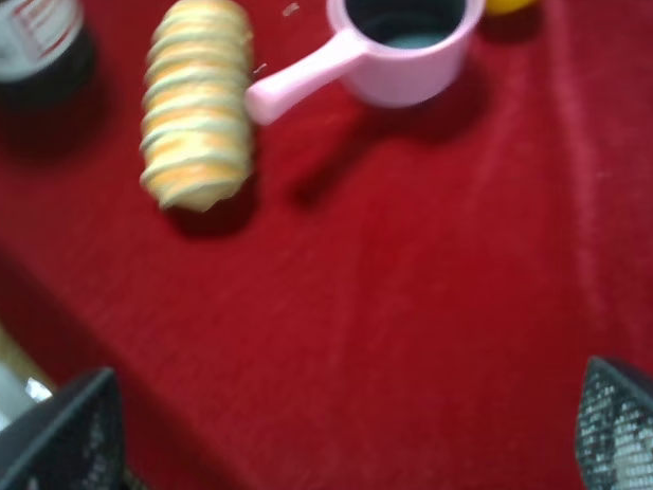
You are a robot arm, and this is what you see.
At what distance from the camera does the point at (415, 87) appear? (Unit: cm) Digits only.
40.2
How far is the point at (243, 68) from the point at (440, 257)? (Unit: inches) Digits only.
6.8
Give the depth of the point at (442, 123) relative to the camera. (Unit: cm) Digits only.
41.8
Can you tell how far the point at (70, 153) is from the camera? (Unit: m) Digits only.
0.419
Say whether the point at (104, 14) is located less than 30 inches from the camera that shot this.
yes
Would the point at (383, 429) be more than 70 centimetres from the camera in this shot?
no
